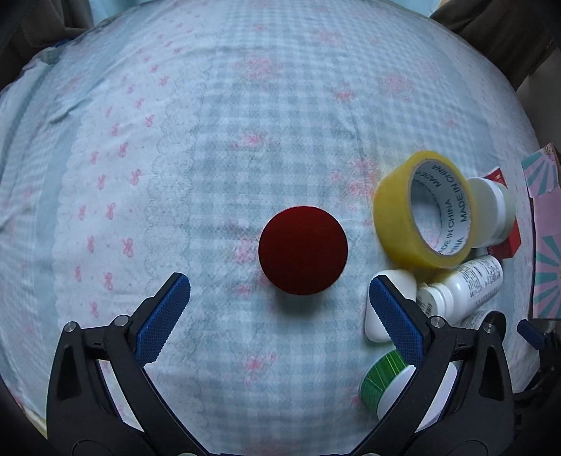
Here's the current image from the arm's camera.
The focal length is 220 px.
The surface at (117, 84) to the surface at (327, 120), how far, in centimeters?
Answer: About 26.7 cm apart.
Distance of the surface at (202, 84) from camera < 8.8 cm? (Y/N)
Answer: N
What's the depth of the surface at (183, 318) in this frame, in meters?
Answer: 0.137 m or so.
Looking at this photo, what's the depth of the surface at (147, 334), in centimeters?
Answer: The camera is 6.3 cm from the surface at (147, 334).
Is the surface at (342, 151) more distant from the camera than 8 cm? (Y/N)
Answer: Y
